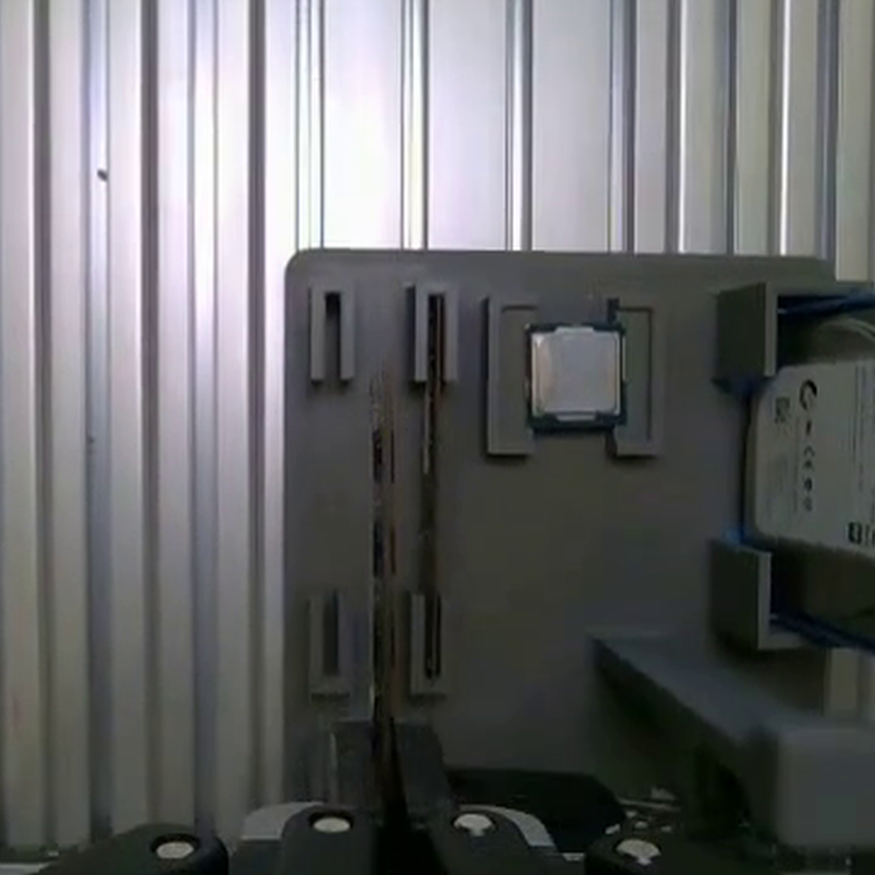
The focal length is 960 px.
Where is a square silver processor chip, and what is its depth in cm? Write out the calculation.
Location: (579, 358)
Edge pixels: (576, 326), (576, 426)
Span in pixels = 426 - 326 = 100 px
Real span ~ 3.5 cm
Depth = focal length * real span / span in pixels = 960 * 3.5 / 100 = 33.6 cm
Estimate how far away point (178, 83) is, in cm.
35.3
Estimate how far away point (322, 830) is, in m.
0.12
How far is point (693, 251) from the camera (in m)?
0.36
